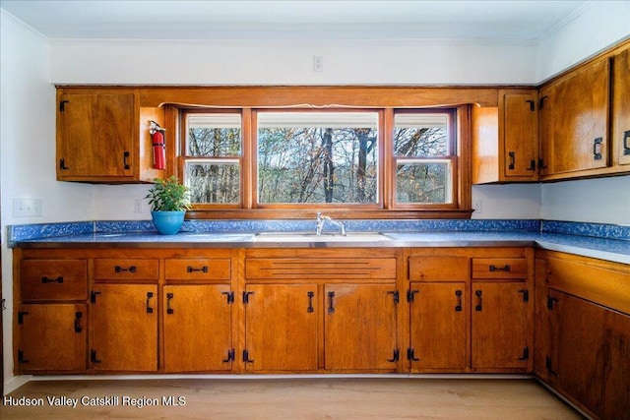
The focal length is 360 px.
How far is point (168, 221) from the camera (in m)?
2.693
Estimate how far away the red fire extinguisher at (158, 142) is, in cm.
275.0
